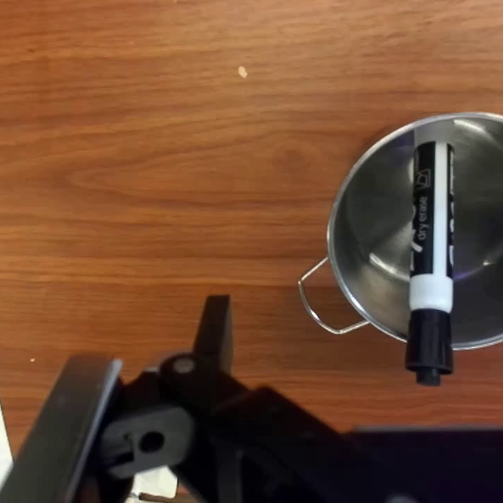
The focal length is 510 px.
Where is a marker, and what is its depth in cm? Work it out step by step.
Location: (431, 230)
Opposite edges: (429, 142), (429, 385)
Span in pixels = 385 - 142 = 243 px
Real span ≈ 10.9 cm
Depth = focal length · real span / span in pixels = 510 · 10.9 / 243 = 22.9 cm
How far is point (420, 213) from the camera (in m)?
0.227
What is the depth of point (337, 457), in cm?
8.0
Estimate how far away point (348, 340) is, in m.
0.298
